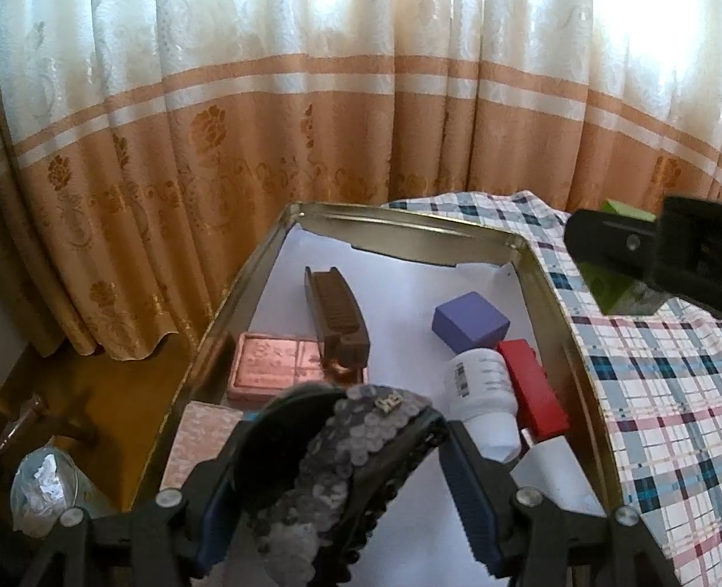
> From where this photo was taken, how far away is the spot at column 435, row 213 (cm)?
Roughly 37.6 cm.
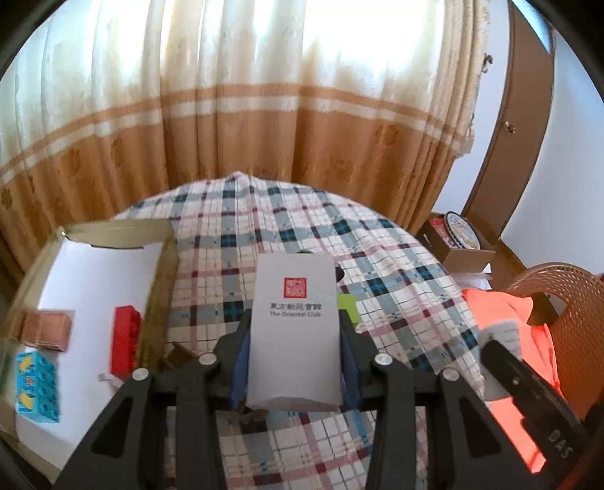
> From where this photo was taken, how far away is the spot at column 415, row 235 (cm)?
Roughly 95.1 cm.
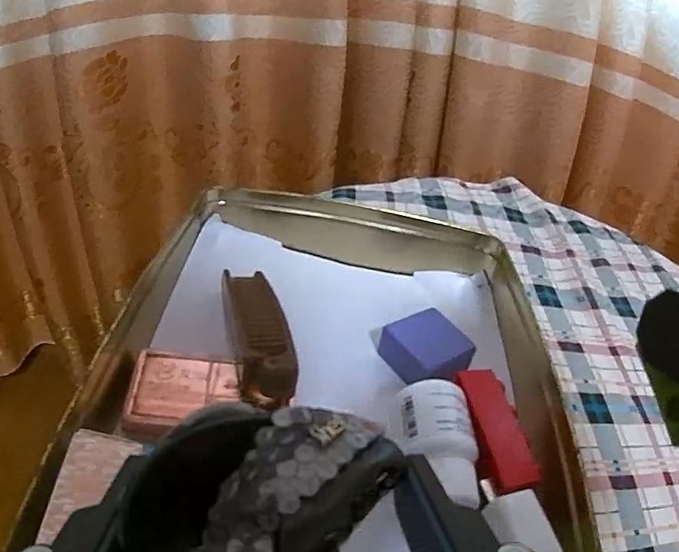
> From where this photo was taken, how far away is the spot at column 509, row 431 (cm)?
Roughly 18.5 cm.
